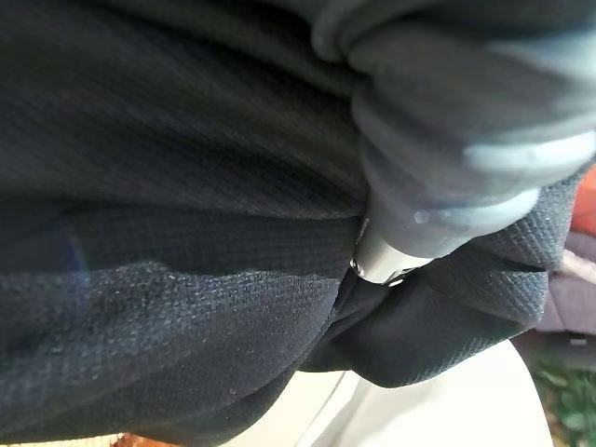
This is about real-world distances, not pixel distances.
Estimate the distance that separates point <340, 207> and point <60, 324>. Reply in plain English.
Point <60, 324> lies at a distance from point <340, 207> of about 2.5 inches.
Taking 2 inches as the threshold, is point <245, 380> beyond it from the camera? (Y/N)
Y
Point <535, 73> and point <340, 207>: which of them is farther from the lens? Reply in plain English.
Ranking point <535, 73> and point <340, 207> by depth, the farther comes out as point <340, 207>.
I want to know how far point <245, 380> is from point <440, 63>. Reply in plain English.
Going straight from point <245, 380> to point <440, 63> covers 3.4 inches.
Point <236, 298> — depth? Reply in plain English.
Point <236, 298> is at a depth of 2.6 inches.
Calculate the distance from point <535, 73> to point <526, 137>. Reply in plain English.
As the crow flies, point <535, 73> to point <526, 137> is 0.4 inches.
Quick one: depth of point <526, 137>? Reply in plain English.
From the lens, point <526, 137> is about 2.0 inches away.
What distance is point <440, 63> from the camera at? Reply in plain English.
The distance from the camera to point <440, 63> comes out to 1.9 inches.
